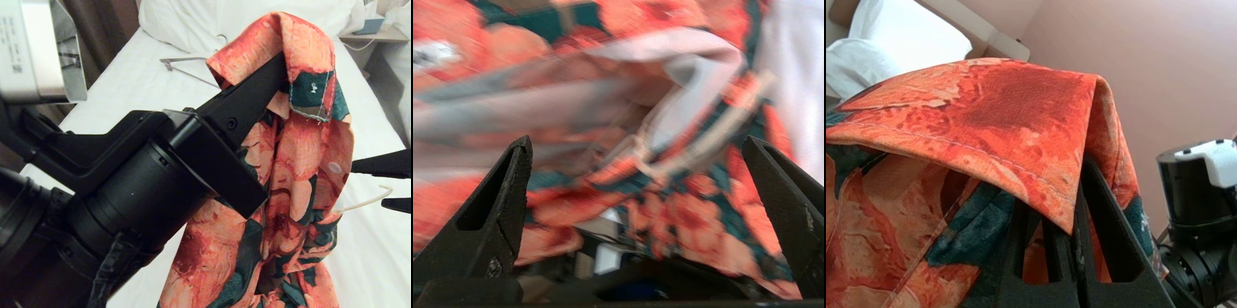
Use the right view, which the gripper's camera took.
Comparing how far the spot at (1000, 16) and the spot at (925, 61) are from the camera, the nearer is the spot at (925, 61).
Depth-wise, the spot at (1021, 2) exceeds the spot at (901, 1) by 0.61 m.
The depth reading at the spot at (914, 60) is 1.92 m.
